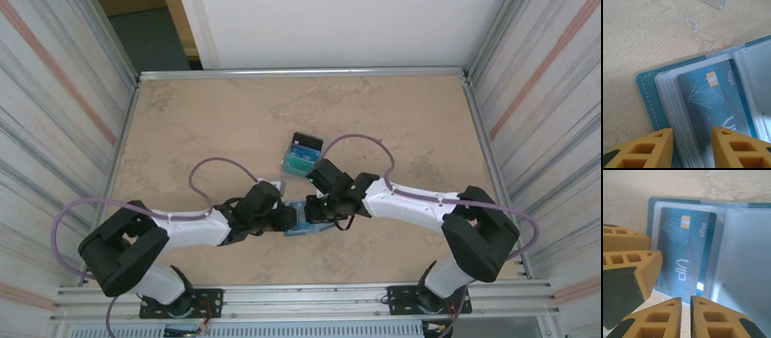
sideways offset of the blue credit card at (716, 101) from fingertips (cm)	right: 1.9
wrist frame vert delta from the gripper axis to the blue credit card at (716, 101) (cm)	up: 1.5
camera-to-blue credit card at (716, 101) distance (cm)	10.2
